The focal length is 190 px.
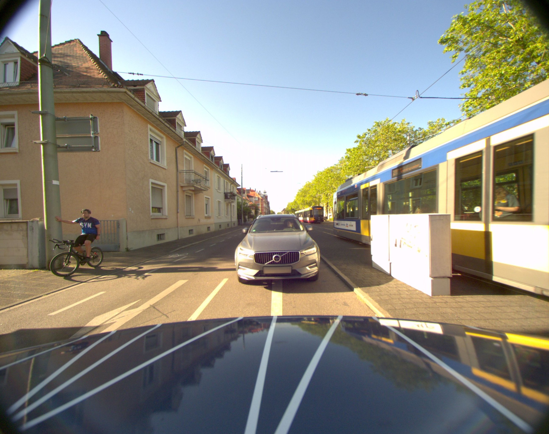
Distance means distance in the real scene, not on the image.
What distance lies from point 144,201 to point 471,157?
42.5 feet

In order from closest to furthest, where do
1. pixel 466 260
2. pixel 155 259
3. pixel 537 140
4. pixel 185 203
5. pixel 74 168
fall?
pixel 537 140, pixel 466 260, pixel 155 259, pixel 74 168, pixel 185 203

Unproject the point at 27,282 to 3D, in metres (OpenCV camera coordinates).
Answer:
(-6.72, 1.72, 5.21)

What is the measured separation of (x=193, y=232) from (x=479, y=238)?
55.6 feet

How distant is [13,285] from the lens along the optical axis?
4.99m

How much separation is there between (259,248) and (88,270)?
608 centimetres

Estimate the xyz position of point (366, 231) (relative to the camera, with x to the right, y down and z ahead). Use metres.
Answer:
(3.63, 0.48, 7.73)

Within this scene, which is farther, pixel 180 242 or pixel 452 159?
pixel 180 242

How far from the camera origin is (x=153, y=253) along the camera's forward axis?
9649mm

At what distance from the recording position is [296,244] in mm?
4380

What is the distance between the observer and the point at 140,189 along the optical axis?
405 inches

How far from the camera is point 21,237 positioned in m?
5.78

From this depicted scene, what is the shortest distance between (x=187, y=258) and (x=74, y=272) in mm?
3544

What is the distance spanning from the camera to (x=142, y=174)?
34.4ft

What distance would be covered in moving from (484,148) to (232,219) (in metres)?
29.0

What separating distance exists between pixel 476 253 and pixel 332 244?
275 inches

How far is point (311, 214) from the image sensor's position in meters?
38.0

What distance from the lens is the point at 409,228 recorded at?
368cm

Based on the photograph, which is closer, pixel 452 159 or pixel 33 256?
pixel 452 159

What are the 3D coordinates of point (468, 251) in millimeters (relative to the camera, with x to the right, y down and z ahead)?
(3611, 594, 3604)

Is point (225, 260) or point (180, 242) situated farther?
point (180, 242)

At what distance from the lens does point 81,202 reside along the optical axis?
30.3ft

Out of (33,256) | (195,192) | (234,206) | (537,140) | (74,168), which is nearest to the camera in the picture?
(537,140)
